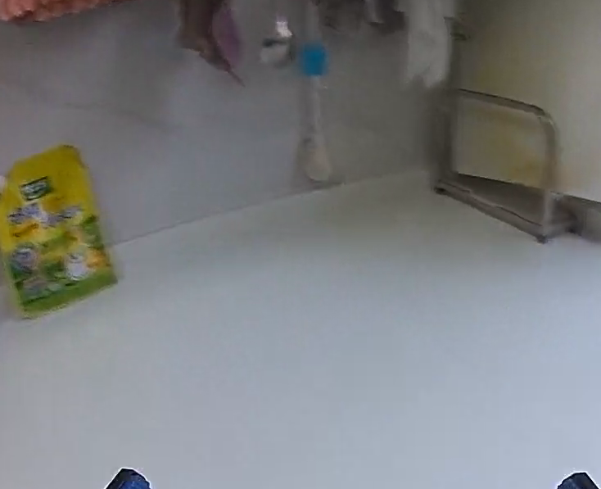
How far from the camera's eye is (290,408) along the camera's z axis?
0.354 m

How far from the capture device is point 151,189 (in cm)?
59.1

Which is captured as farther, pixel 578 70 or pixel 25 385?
pixel 578 70

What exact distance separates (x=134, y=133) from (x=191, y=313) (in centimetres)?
22.9

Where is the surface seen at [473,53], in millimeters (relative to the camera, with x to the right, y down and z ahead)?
(231, -276, 640)

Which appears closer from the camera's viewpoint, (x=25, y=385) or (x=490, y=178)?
(x=25, y=385)

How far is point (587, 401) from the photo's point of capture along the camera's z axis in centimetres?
32.0

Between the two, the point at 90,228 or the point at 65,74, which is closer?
the point at 65,74

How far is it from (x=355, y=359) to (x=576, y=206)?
0.399m

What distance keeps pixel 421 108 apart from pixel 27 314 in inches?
23.30

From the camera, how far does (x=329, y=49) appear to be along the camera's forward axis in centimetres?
61.6

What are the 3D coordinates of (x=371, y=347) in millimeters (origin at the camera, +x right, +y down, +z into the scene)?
(59, 86, 413)

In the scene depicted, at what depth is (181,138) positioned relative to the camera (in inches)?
23.10

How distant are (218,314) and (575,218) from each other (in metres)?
0.467

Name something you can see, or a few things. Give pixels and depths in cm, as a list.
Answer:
- white counter (354, 360): 39.9 cm

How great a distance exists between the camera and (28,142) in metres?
0.507

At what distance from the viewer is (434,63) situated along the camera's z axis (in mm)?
589

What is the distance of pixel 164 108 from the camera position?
565mm
